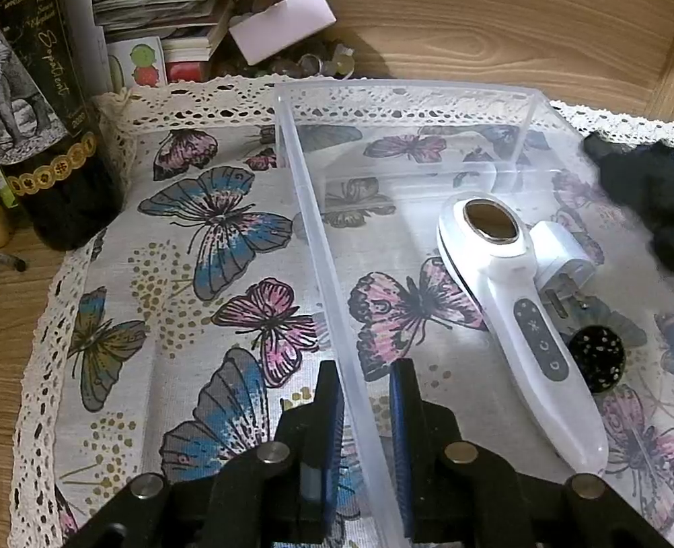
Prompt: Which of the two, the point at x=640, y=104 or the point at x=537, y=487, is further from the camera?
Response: The point at x=640, y=104

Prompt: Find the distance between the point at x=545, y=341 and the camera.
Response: Around 6.5 in

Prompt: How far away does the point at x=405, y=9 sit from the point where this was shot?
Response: Around 12.5 in

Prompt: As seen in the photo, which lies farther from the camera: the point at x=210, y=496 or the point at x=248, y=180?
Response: The point at x=248, y=180

